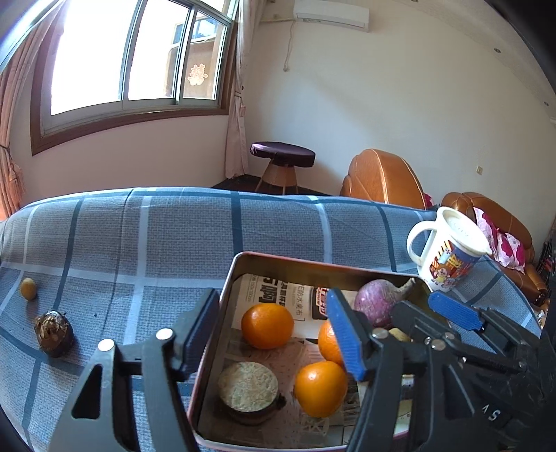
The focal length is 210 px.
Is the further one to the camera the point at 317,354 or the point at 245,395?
the point at 317,354

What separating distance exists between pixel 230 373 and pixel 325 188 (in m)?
2.442

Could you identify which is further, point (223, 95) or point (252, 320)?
point (223, 95)

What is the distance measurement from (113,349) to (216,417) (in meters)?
0.087

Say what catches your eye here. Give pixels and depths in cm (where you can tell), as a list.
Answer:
- blue-grey checked cloth [139,236]: 19.6 cm
- shallow rectangular metal tray [222,313]

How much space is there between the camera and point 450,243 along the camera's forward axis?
0.196m

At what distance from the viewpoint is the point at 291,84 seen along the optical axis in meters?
1.838

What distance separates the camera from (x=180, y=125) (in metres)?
1.335

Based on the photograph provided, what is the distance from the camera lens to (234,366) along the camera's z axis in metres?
0.109

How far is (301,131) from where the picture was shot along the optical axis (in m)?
2.098

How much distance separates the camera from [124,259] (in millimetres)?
185

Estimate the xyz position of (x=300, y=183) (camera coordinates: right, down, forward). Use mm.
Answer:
(329, -638, 2419)

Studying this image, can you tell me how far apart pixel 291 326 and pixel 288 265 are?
0.056m

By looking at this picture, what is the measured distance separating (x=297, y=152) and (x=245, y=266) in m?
1.808

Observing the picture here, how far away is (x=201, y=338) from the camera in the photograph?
78 mm

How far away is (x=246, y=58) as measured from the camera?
155.4cm

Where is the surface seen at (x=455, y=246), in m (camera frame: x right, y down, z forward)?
(0.226, 0.011, 0.190)
